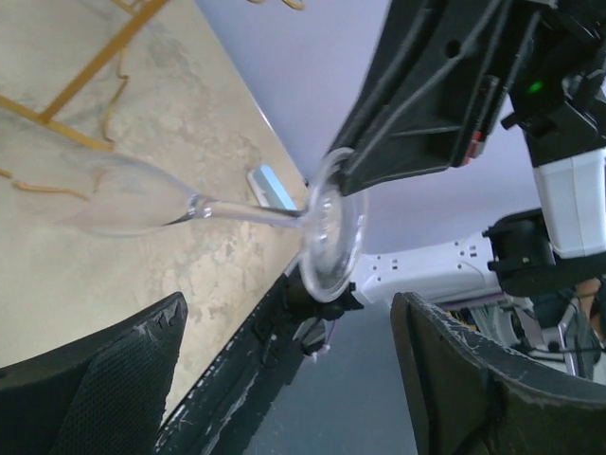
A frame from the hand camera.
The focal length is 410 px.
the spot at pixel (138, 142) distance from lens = 0.570 m.
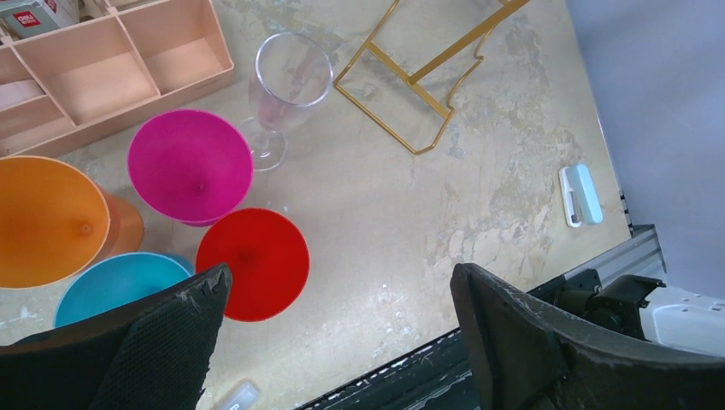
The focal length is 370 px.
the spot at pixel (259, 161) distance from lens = 0.444 m.
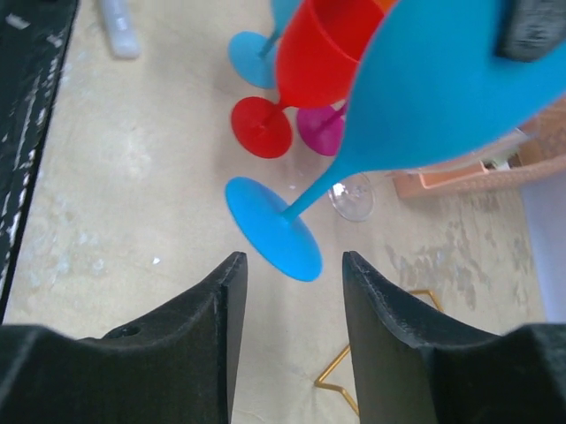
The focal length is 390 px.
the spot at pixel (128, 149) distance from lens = 0.349 m.
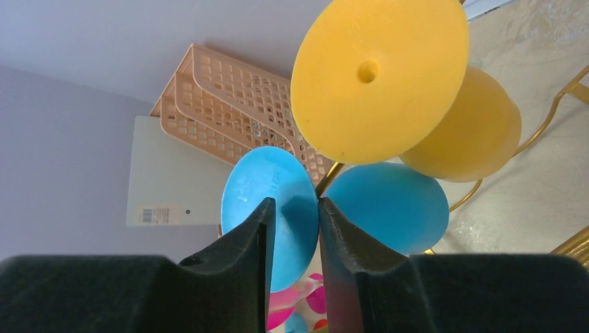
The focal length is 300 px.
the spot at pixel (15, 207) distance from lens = 0.624 m.
